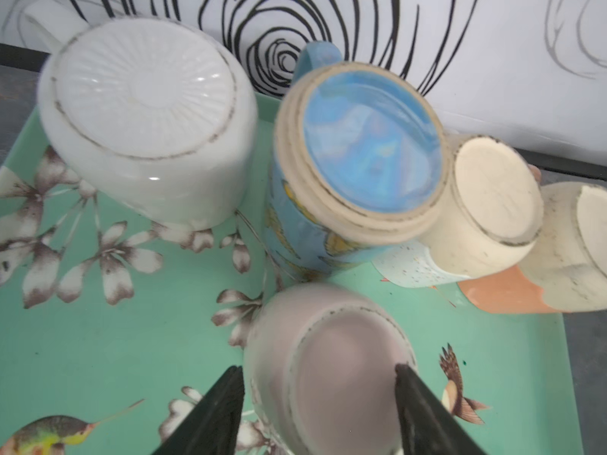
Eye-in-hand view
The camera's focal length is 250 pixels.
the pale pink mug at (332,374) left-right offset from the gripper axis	Right 0.5 centimetres
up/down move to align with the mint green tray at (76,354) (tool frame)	Down 4.3 centimetres
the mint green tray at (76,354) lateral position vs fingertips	Left 14.6 centimetres
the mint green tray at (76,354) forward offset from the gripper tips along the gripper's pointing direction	4.3 centimetres
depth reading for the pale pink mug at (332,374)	9.1 centimetres
